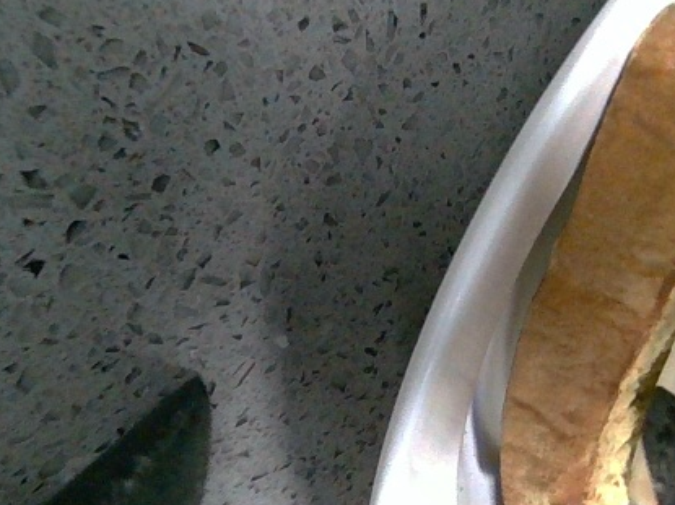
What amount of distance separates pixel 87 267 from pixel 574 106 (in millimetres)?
60

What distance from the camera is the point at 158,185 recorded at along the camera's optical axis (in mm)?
81

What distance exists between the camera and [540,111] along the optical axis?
73mm

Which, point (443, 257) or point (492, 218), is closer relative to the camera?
point (492, 218)

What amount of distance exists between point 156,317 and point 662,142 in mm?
67

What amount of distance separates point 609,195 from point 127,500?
7.1 centimetres

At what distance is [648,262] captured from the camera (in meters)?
0.085

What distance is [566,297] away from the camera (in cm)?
9.7

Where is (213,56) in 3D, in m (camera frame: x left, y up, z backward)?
(0.015, 0.023, -0.079)

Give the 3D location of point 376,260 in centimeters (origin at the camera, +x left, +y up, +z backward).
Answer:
(-0.6, -0.1, -10.5)

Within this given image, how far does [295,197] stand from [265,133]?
0.034 feet

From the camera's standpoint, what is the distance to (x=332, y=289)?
102mm

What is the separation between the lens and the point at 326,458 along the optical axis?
11.6cm

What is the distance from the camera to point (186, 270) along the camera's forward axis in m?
0.087

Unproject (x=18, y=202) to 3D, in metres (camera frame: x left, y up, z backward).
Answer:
(0.035, 0.005, -0.072)

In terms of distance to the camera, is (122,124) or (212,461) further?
(212,461)

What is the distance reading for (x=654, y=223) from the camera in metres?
0.082

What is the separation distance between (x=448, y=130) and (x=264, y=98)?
1.27 inches

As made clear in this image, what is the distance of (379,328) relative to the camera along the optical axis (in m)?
0.111

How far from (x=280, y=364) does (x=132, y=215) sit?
3.5cm
